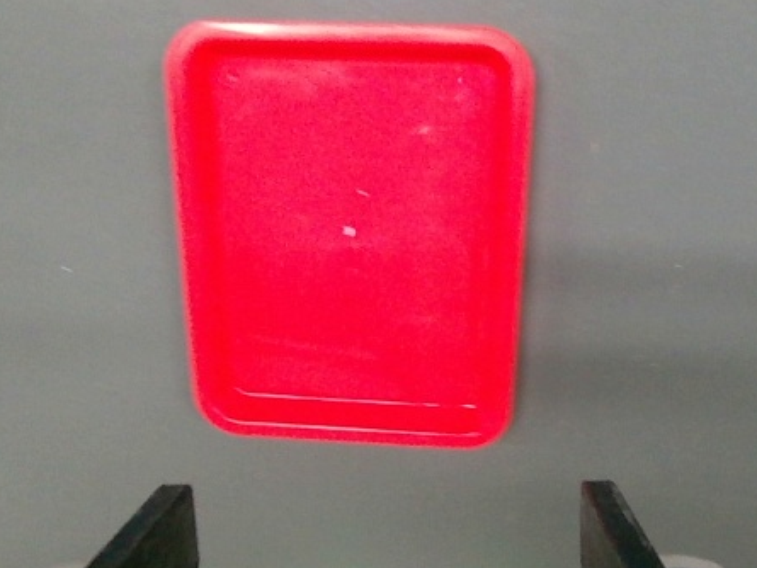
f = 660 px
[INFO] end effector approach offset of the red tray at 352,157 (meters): 0.360
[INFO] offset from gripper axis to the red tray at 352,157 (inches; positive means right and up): [-2.0, 4.9]
